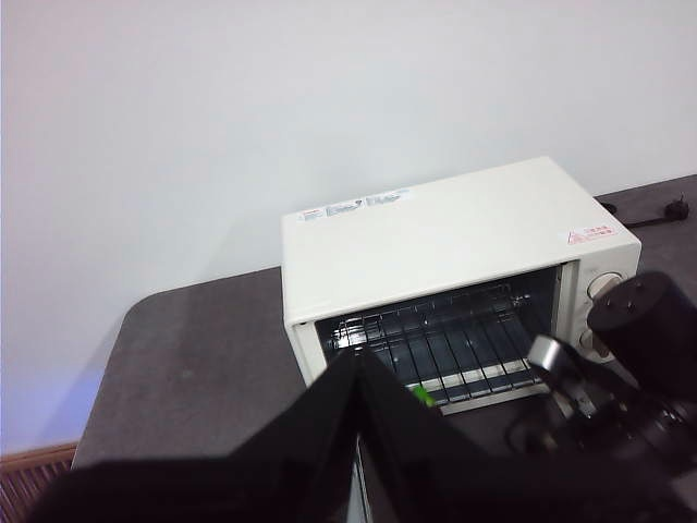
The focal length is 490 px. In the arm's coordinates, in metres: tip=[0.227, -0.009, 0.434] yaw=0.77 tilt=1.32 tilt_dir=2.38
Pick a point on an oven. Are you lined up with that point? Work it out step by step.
Oven: pixel (457, 233)
Spot straight below the gripper: below the image
Gap right in the image ≈ 0.080 m
Gap up in the image ≈ 0.380 m
Image right, in the arm's axes = (cos(yaw), sin(yaw)) = (cos(0.77), sin(0.77)) = (0.718, 0.696)
Image up, in the arm's axes = (-sin(yaw), cos(yaw)) = (-0.696, 0.718)
Move = gap right × image right + gap up × image up = 0.080 × (0.718, 0.696) + 0.380 × (-0.696, 0.718) = (-0.207, 0.329) m
New position = tip + move = (0.227, -0.009) + (-0.207, 0.329) = (0.020, 0.320) m
Distance to move = √((-0.207)² + 0.329²) = 0.389 m
Lined up (within 0.02 m)? 0.389 ≥ 0.02, so no
